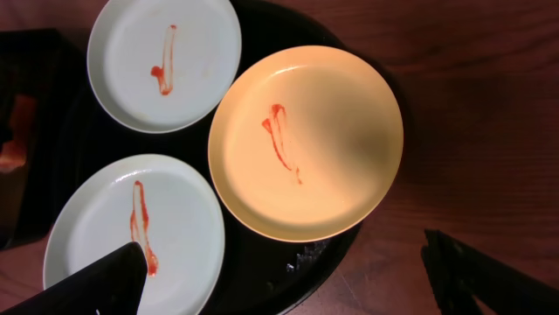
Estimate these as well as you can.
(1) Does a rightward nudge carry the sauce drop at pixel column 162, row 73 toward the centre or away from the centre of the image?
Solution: Toward the centre
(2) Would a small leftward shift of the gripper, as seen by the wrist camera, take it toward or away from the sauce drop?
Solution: Toward
